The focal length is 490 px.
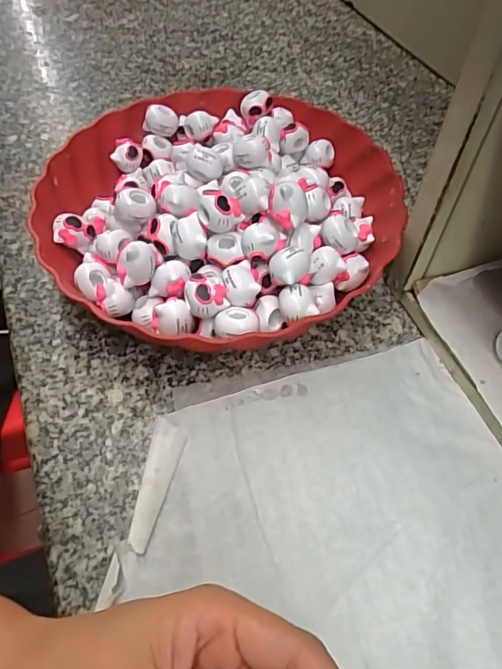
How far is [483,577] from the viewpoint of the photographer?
0.769ft

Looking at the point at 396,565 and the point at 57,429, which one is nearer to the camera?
the point at 396,565

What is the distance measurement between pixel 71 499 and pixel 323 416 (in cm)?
14.3

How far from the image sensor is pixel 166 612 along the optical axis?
0.16 meters

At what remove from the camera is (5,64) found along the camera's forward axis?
0.53m

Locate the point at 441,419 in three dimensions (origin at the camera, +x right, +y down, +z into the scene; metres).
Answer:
(0.110, 0.049, 0.284)

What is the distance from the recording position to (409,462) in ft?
0.88

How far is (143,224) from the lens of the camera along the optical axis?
32.5cm

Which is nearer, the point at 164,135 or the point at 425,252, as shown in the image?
the point at 425,252

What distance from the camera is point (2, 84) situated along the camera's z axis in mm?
510

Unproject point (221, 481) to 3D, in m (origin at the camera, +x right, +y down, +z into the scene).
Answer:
(-0.016, 0.078, 0.261)

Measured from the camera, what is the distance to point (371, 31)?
1.872ft

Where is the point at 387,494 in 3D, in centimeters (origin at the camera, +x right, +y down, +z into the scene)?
(7.2, 8.4, 25.8)

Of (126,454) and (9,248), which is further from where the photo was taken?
(9,248)

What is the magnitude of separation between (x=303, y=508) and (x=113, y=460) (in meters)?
0.11

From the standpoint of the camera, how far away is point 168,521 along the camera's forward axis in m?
0.25

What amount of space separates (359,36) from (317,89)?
5.03 inches

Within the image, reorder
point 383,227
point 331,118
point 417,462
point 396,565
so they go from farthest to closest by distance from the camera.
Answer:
point 331,118, point 383,227, point 417,462, point 396,565

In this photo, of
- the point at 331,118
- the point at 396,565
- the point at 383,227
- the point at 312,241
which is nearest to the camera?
the point at 396,565

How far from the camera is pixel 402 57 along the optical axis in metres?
0.54

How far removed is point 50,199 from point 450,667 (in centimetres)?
35.0

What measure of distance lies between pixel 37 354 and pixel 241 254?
14.4cm

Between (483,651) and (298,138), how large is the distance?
331mm
